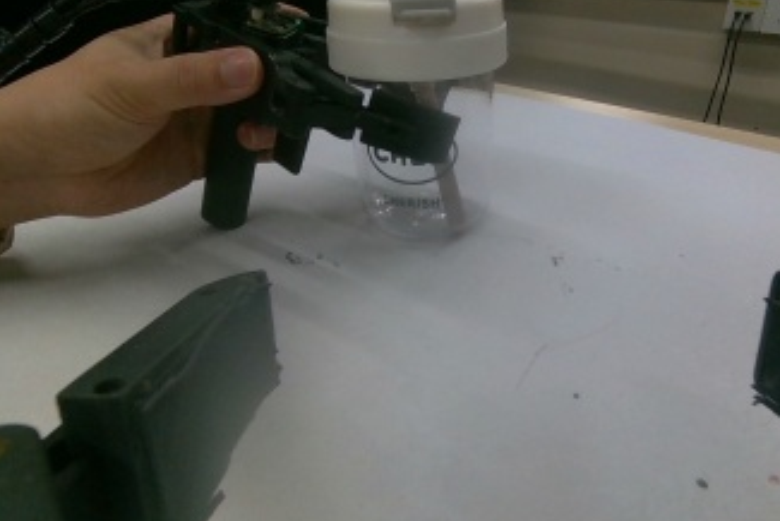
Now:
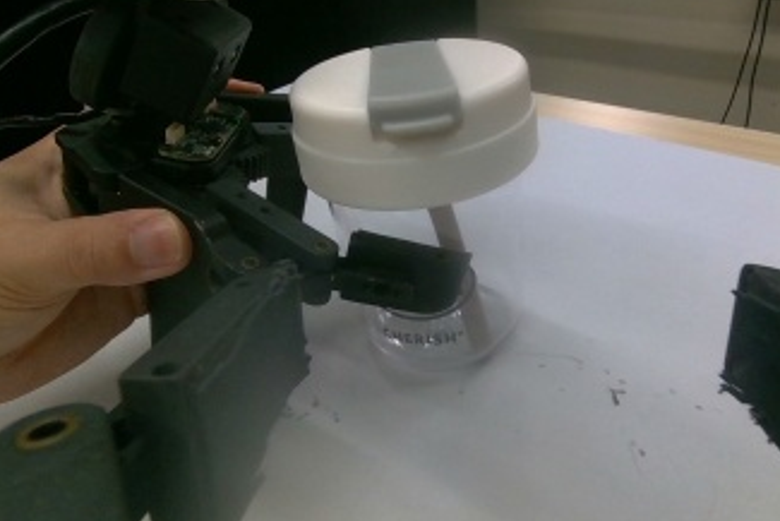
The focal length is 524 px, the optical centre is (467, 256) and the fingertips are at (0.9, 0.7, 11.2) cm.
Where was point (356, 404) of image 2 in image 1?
[352, 256]
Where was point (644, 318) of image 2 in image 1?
[586, 220]
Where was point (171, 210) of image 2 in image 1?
[253, 47]
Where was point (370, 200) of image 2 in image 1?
[386, 71]
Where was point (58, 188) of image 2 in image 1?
[160, 48]
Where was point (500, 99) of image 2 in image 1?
[482, 8]
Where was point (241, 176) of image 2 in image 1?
[298, 55]
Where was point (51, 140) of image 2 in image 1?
[161, 18]
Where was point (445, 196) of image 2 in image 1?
[441, 72]
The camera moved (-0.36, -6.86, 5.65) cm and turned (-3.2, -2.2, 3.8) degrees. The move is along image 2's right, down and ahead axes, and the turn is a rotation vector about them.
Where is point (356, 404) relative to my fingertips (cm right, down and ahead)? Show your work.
In image 1: (352, 256)
Lens distortion: small
Corrected for the turn = (352, 256) rotated by (3.2, 2.2, -3.8) degrees = (372, 234)
Disparity in y = 234 − 404 = -170 px
Pixels from centre = 234 − 256 = -22 px
Depth = (focal length × move down − pixels from centre × move ahead) ÷ disparity = (524 × (-6.86) − (-22) × 5.65) ÷ (-170) = (-3594.64 − (-124.3)) ÷ (-170) = -3470.34 ÷ (-170) = 20.4 cm
Right of the camera = (x − centre x) × depth ÷ focal length = (356 − 467) × 20.4 ÷ 524 = -4.3 cm
Down from the camera = (y − centre y) × depth ÷ focal length = (404 − 256) × 20.4 ÷ 524 = 5.8 cm
From the fingertips = (right, down, depth) − fingertips = (-4.3, 5.8, 20.4) − (0.9, 0.7, 11.2) = (-5.2, 5.1, 9.2) cm
If I closed now, would that point be between the fingertips? no
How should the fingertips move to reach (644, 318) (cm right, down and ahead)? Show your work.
In image 1: (586, 220)
Lens distortion: small
Corrected for the turn = (586, 220) rotated by (3.2, 2.2, -3.8) degrees = (604, 181)
Disparity in y = 181 − 318 = -137 px
Pixels from centre = 181 − 256 = -75 px
Depth = (focal length × move down − pixels from centre × move ahead) ÷ disparity = (524 × (-6.86) − (-75) × 5.65) ÷ (-137) = (-3594.64 − (-423.75)) ÷ (-137) = -3170.89 ÷ (-137) = 23.1 cm
Right of the camera = (x − centre x) × depth ÷ focal length = (644 − 467) × 23.1 ÷ 524 = 7.8 cm
Down from the camera = (y − centre y) × depth ÷ focal length = (318 − 256) × 23.1 ÷ 524 = 2.7 cm
From the fingertips = (right, down, depth) − fingertips = (7.8, 2.7, 23.1) − (0.9, 0.7, 11.2) = (6.9, 2.0, 11.9) cm
If I closed now, would that point be between the fingertips? no
